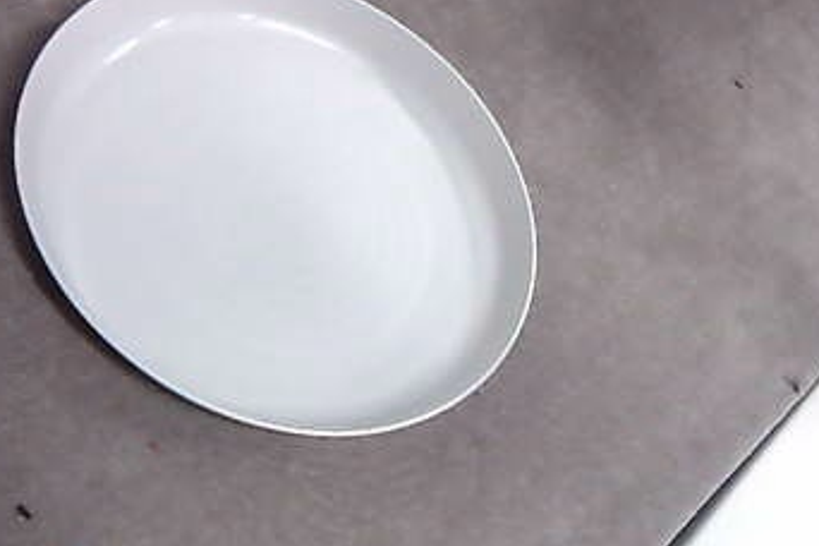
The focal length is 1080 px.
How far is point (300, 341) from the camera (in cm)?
38.0
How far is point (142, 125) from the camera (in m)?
0.380
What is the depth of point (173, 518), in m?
0.343
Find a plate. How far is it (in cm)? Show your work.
Location: (271, 195)
Edge pixels: (56, 36), (497, 366)
Size in the image = √((497 − 56)² + (366 − 36)²) = 551 px
True size ≈ 18.6 cm
Distance from the camera = focal length × true size ÷ size in the image = 1080 × 18.6 ÷ 551 = 36.5 cm
